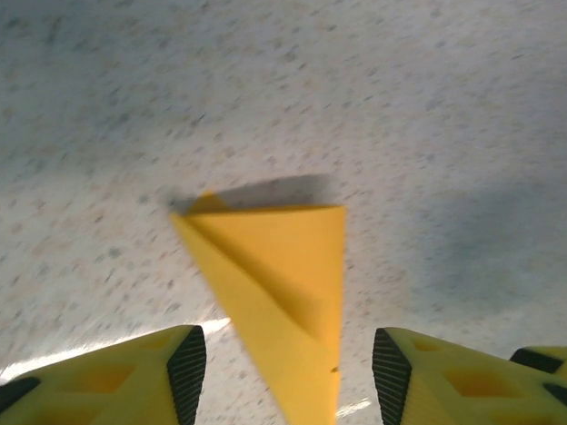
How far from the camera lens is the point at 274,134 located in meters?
0.177

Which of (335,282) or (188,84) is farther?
(335,282)

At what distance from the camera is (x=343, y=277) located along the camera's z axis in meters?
0.211

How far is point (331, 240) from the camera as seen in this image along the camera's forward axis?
0.183 meters

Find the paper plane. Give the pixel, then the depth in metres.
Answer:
(284, 277), 0.178 metres

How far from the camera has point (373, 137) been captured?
0.204m

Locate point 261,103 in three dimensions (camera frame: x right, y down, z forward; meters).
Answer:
(-0.011, -0.053, 0.171)

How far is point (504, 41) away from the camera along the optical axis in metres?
0.236

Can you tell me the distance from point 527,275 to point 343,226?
0.212 meters

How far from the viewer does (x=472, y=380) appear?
0.069 meters

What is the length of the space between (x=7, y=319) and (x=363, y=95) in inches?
7.75

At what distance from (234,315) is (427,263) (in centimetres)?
13.8

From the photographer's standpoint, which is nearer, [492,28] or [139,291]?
[139,291]

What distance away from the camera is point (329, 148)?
0.192m

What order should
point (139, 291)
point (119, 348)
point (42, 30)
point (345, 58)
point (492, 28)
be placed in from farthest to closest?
point (492, 28), point (345, 58), point (139, 291), point (42, 30), point (119, 348)

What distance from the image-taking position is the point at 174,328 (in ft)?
0.282

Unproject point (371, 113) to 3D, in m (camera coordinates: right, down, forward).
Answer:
(0.050, -0.056, 0.200)

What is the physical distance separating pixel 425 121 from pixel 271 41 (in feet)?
0.359
